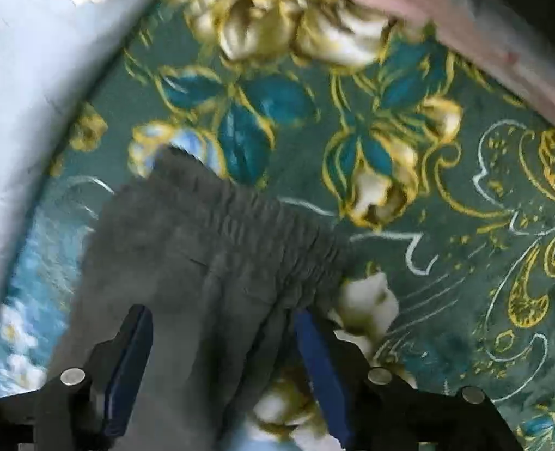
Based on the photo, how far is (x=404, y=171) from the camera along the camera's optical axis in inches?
8.18

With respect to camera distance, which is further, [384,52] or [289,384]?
[289,384]

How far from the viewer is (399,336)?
0.218 m

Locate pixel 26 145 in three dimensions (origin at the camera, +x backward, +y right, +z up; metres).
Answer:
(-0.236, -0.222, 0.075)

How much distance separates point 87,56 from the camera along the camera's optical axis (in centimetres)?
22.3

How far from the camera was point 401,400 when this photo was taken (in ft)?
0.237

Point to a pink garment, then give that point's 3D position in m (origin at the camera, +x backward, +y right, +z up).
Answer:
(463, 17), at (-0.155, 0.121, 0.125)

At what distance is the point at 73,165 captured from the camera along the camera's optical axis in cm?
26.6

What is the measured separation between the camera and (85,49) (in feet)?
0.714

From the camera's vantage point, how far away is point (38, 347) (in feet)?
1.003

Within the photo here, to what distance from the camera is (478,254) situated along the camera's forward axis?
20.0 centimetres

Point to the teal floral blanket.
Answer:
[442,201]

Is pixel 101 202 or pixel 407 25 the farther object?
pixel 101 202

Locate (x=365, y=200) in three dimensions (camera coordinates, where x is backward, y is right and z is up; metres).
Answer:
(-0.215, 0.058, 0.016)

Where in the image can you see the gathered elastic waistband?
[240, 227]

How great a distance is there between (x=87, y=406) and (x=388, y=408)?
7.3 centimetres

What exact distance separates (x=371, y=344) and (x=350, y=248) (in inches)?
2.81

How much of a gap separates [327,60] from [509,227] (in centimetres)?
17.0

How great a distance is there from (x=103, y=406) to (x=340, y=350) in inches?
2.63

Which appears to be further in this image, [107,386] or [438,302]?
[438,302]
